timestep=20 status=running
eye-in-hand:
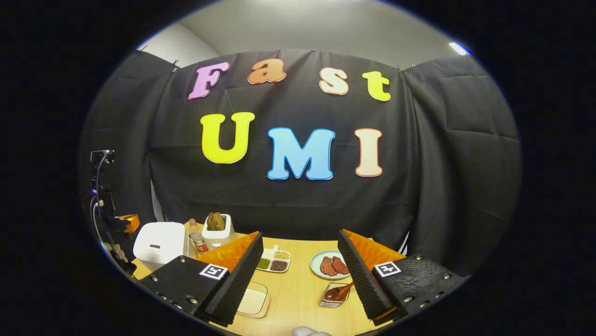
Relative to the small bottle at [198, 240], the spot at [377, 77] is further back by 286 mm.
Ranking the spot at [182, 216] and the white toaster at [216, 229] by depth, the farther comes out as the spot at [182, 216].
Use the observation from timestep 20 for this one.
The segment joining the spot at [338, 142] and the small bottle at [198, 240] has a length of 863 mm.
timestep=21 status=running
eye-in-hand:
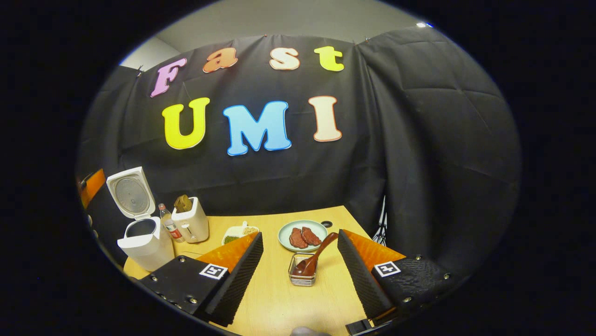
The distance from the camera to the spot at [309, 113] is 777 mm.
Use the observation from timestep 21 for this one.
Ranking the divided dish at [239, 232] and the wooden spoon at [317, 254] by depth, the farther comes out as the divided dish.
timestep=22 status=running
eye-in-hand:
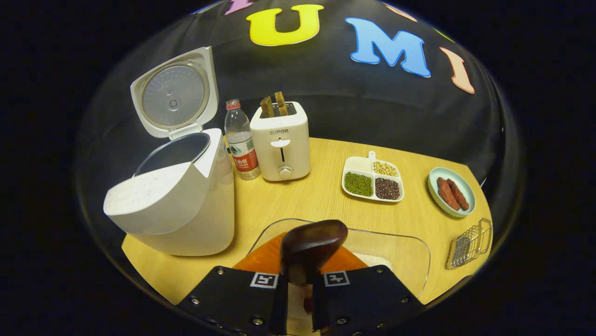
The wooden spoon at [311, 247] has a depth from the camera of 60 mm.
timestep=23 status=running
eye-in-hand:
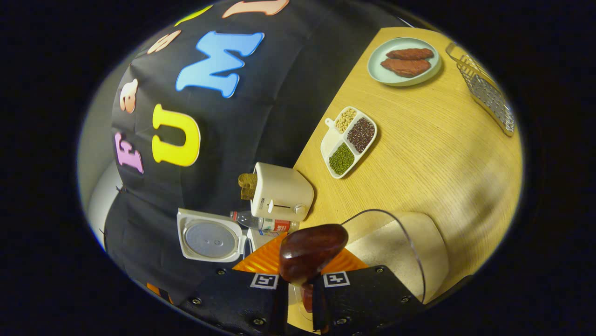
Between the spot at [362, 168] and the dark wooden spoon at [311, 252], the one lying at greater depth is the spot at [362, 168].
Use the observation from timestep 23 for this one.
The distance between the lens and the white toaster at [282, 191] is 351 mm.
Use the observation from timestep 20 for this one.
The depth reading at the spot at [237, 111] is 716 mm.
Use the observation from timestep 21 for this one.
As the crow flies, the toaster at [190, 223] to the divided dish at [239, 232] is 226 mm.
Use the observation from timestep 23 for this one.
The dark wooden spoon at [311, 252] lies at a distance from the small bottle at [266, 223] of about 373 mm.
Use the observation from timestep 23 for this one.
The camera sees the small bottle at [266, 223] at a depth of 395 mm.
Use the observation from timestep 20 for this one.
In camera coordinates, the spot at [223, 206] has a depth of 764 mm.
